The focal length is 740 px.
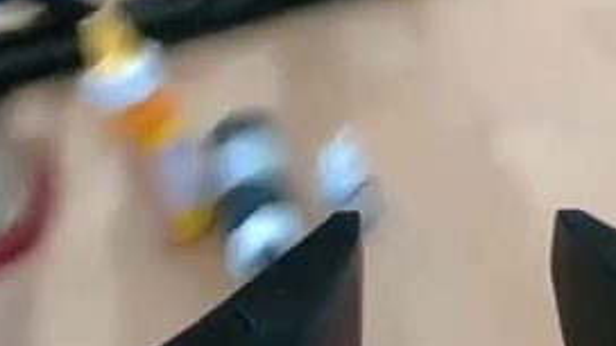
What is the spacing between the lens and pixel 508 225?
328 mm

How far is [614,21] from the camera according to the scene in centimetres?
44.2

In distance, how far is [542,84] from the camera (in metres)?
0.41

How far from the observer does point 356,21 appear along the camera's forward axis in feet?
1.69

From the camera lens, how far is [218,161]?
14.27 inches

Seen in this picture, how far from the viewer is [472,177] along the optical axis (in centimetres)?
36.0

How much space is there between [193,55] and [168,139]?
202 mm

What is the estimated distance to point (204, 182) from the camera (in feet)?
1.19

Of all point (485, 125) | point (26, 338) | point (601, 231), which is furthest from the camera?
point (485, 125)

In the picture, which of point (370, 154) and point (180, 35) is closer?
point (370, 154)

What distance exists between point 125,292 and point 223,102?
15.3 cm

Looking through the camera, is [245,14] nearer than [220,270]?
No

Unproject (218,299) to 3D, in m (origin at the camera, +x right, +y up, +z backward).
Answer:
(-0.039, -0.056, -0.337)

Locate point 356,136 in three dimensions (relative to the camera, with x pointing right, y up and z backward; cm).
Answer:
(2.8, 2.1, -40.7)

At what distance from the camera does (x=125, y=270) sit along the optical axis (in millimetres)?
366

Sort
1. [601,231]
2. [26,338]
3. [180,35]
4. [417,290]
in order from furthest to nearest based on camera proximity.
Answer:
[180,35] → [26,338] → [417,290] → [601,231]

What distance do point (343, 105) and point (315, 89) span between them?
0.099 feet

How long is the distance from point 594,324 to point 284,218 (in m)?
0.25

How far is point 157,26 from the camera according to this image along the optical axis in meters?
0.54

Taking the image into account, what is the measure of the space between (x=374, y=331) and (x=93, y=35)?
0.17 m

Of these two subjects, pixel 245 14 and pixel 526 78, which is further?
pixel 245 14

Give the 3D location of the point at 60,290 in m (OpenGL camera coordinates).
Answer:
(-0.116, -0.055, -0.366)
